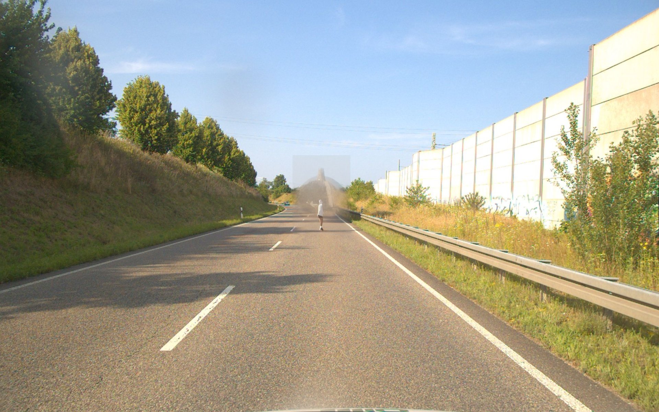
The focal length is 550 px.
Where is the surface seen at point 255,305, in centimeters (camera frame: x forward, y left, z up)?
(820, 117, -144)

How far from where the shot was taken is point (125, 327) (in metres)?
6.65

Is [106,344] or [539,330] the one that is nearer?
[106,344]

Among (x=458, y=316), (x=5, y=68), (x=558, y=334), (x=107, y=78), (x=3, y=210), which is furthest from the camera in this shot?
(x=107, y=78)

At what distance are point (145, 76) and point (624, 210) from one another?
155 feet

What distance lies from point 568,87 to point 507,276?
18.3m

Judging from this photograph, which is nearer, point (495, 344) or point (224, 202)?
point (495, 344)

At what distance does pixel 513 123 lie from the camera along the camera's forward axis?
1358 inches

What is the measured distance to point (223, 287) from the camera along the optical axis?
9.69m

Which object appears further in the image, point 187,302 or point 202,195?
point 202,195

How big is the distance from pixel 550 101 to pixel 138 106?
115 ft

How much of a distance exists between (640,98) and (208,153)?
69.3 m

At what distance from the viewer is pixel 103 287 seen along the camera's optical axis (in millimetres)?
9589

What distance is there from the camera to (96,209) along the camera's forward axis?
24213mm

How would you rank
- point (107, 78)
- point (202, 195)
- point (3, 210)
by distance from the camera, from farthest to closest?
point (202, 195), point (107, 78), point (3, 210)

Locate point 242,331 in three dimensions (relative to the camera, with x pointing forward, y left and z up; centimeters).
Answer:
(649, 109, -144)

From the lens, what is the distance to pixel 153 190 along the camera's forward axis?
3679 centimetres

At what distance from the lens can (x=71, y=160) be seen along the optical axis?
79.4 ft

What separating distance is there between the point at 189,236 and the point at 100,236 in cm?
395

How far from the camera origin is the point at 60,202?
21860mm

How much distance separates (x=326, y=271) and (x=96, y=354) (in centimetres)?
713

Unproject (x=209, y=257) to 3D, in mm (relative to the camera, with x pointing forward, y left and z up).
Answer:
(14984, 3399, -1407)

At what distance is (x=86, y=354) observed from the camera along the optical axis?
5.48 m
